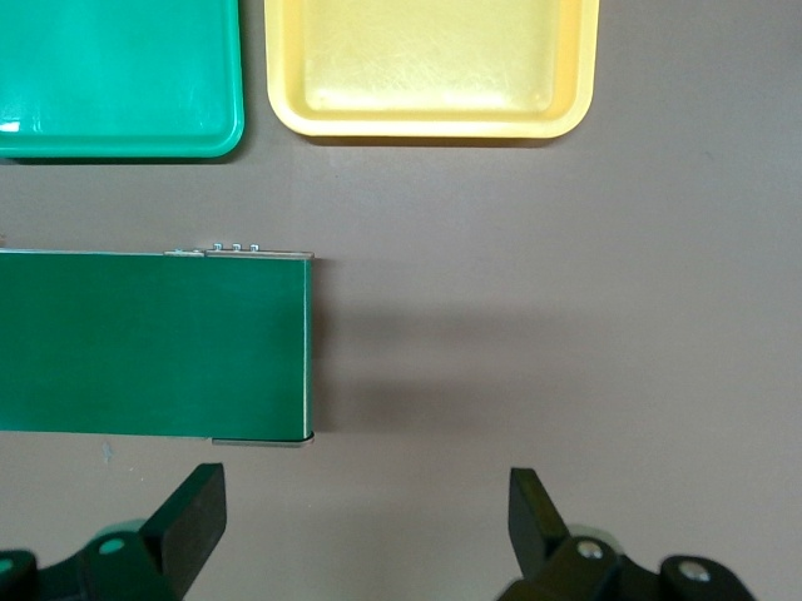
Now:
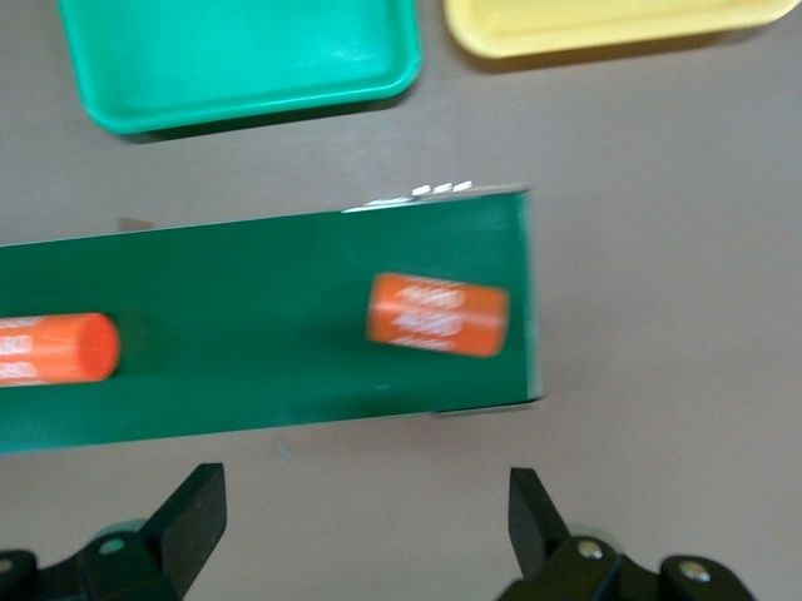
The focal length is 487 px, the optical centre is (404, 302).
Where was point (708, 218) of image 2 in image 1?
[502, 295]
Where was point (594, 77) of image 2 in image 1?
[407, 159]
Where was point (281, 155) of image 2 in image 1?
[127, 193]
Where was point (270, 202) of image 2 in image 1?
[114, 232]
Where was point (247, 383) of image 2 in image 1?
[54, 392]
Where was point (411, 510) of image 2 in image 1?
hidden
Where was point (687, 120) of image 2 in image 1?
[488, 207]
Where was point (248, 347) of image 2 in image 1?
[57, 361]
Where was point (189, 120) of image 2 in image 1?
[40, 155]
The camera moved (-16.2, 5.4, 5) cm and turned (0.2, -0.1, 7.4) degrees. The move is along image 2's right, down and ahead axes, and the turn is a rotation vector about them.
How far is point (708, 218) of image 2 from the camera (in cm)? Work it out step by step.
Same point in image 1: (502, 295)
Lens distortion: small
With the camera's turn undone = (502, 295) rotated by (-0.2, 0.1, -7.4) degrees = (501, 284)
Disparity in x = 501 - 708 = -207 px
Pixels from centre = 501 - 404 = 97 px
Depth = (focal length * move right - pixels from centre * move ahead) / disparity = (487 * (-16.2) - 97 * 5) / (-207) = (-7889.4 - 485) / (-207) = -8374.4 / (-207) = 40.5 cm
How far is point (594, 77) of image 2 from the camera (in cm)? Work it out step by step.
Same point in image 1: (407, 159)
Lens distortion: small
With the camera's turn undone = (407, 159) rotated by (-0.2, 0.1, -7.4) degrees = (390, 162)
Disparity in x = 390 - 594 = -204 px
Pixels from centre = 390 - 404 = -14 px
Depth = (focal length * move right - pixels from centre * move ahead) / disparity = (487 * (-16.2) - (-14) * 5) / (-204) = (-7889.4 - (-70)) / (-204) = -7819.4 / (-204) = 38.3 cm
